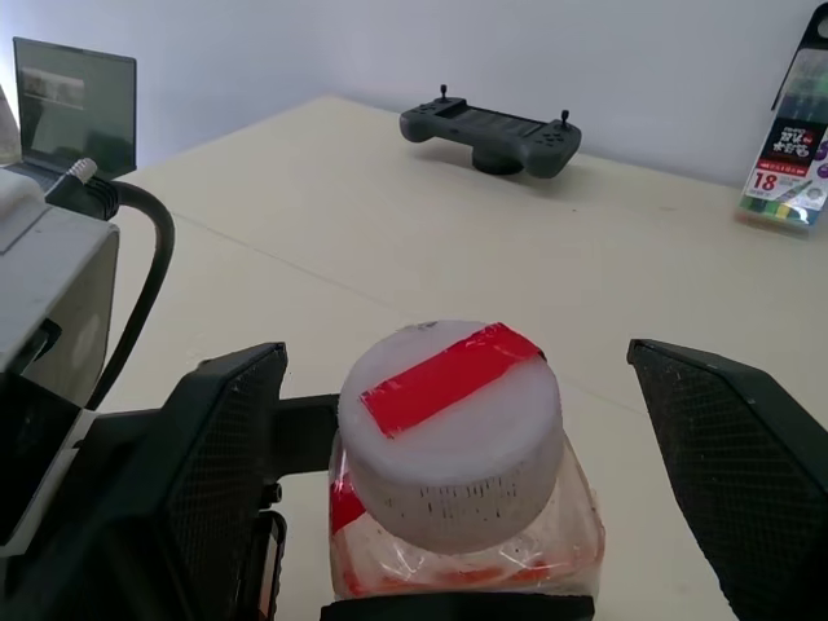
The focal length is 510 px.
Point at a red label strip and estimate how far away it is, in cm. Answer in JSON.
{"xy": [406, 400], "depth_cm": 8.5}
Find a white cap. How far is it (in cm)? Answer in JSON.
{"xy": [463, 479], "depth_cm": 7.7}
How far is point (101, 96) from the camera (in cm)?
87.5
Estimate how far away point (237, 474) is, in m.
0.074
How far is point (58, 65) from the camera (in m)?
0.908
